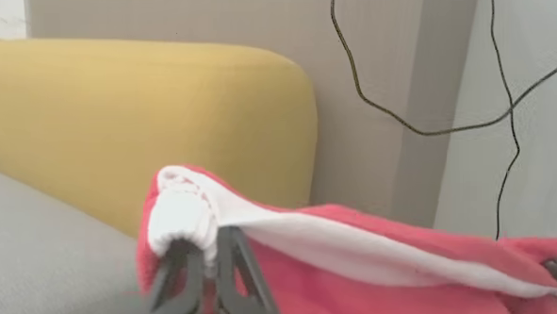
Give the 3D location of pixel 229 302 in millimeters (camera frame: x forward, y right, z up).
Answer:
(80, -9, -25)

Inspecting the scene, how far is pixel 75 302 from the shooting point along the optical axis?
59.1 centimetres

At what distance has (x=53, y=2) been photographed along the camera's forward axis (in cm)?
152.4

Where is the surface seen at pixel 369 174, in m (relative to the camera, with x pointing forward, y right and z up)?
(0.892, 0.164, -0.033)

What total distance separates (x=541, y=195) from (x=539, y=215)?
4.0 cm

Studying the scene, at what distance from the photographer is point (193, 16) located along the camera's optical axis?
1.12 meters

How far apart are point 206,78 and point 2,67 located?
78.2 centimetres

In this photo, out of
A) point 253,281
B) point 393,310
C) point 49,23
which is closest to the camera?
point 253,281

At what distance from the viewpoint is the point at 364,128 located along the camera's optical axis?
35.01 inches

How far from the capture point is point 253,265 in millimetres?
89

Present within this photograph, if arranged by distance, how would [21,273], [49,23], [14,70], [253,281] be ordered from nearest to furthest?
1. [253,281]
2. [21,273]
3. [14,70]
4. [49,23]

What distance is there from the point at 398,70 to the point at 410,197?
0.26 meters

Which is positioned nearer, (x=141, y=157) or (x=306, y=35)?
(x=141, y=157)

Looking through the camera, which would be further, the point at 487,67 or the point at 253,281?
the point at 487,67

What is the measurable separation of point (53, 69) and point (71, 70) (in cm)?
8.2

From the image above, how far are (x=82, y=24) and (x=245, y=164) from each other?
3.228ft

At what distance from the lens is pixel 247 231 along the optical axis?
102 mm

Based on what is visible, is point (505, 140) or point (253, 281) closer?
point (253, 281)

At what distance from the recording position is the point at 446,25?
0.91m

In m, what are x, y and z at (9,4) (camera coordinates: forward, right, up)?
(1.720, -1.078, 0.622)

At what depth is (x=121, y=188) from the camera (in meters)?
0.85

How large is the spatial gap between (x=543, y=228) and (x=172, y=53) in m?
0.79

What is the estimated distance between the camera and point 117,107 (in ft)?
2.78
